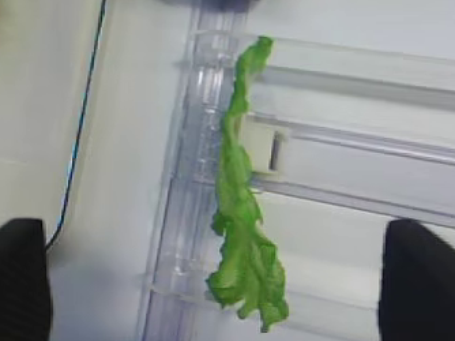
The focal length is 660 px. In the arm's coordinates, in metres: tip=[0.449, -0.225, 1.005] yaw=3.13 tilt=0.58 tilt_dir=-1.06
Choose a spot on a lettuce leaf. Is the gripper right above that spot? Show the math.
Lettuce leaf: at (244, 205)
Where the gripper would land: (348, 217)
Offset right in the picture ≈ -0.020 m
Offset up in the picture ≈ 0.007 m
Picture right, in the arm's axes = (cos(yaw), sin(yaw)) = (cos(3.13), sin(3.13)) = (-1.000, 0.012)
Picture up, in the arm's axes = (-sin(yaw), cos(yaw)) = (-0.012, -1.000)
Move = offset right × picture right + offset up × picture up = -0.020 × (-1.000, 0.012) + 0.007 × (-0.012, -1.000) = (0.020, -0.007) m
Target = tip + move = (0.449, -0.225) + (0.020, -0.007) = (0.469, -0.232) m
Length of the move = √(0.020² + (-0.007)²) = 0.021 m
Lined up (within 0.02 m)? 0.021 ≥ 0.02, so no
